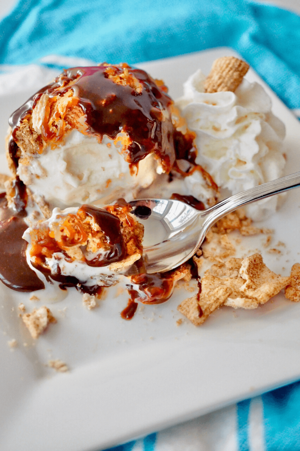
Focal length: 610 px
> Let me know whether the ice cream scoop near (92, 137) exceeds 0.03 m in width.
Yes.
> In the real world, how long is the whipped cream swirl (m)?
0.08
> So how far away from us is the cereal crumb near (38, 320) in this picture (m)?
0.28
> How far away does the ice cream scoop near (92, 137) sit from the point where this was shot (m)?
0.29
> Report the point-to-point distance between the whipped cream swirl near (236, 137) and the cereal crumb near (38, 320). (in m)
0.14
